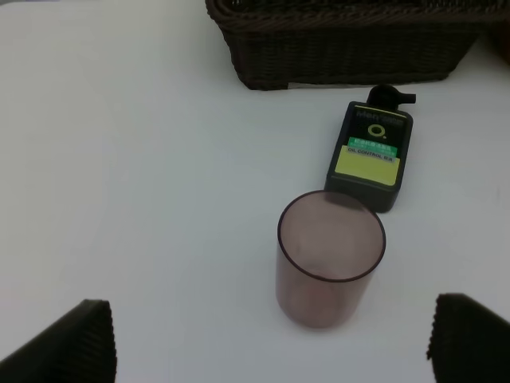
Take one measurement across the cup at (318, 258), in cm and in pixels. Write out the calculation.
True size ~ 6.3 cm
Edge pixels: (278, 257), (380, 261)
Size in pixels = sqrt((380 - 278)**2 + (261 - 257)**2) = 102 px
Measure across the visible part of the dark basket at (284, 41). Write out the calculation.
True size ~ 24.6 cm
Edge pixels: (228, 45), (471, 45)
Size in pixels = 471 - 228 = 243 px
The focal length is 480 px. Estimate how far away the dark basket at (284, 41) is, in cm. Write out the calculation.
Distance = focal length * true size / size in pixels = 480 * 24.6 / 243 = 48.6 cm
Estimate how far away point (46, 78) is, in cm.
53.9
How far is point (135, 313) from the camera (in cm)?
38.4
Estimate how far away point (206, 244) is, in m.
0.421
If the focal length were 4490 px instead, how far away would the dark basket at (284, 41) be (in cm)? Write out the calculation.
Distance = focal length * true size / size in pixels = 4490 * 24.6 / 243 = 454.5 cm
